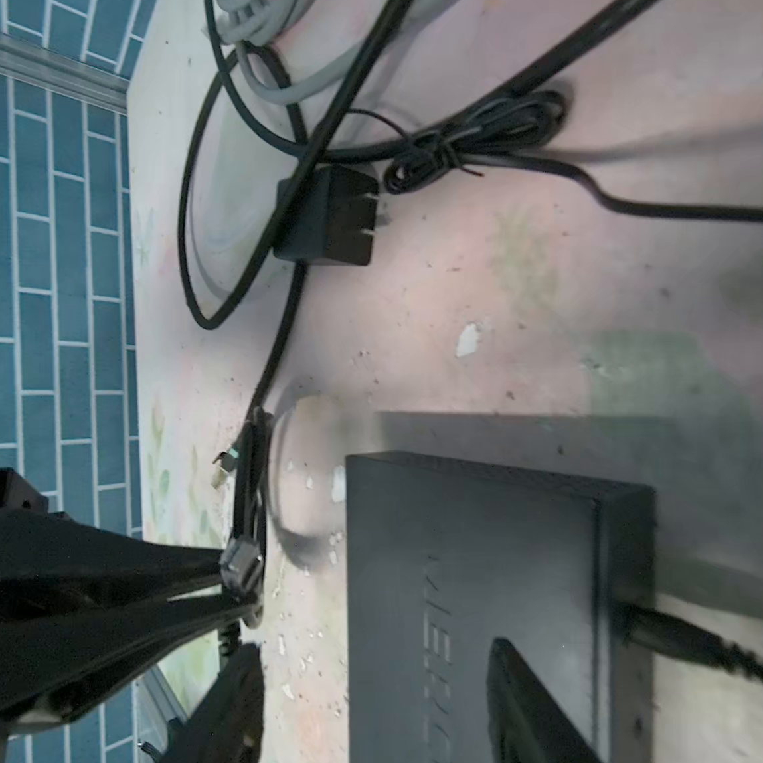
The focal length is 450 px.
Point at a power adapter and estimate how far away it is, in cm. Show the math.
Location: (328, 230)
Edges: (293, 211), (374, 219)
Apparent size = √((374 − 293)² + (219 − 211)²) = 81 px
Real size ≈ 3.6 cm
Depth = focal length × real size ÷ apparent size = 450 × 3.6 ÷ 81 = 20.0 cm
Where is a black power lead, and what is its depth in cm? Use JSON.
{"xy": [656, 631], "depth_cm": 10.0}
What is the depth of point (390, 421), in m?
0.193
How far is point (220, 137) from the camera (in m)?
0.340
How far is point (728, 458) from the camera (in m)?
0.101
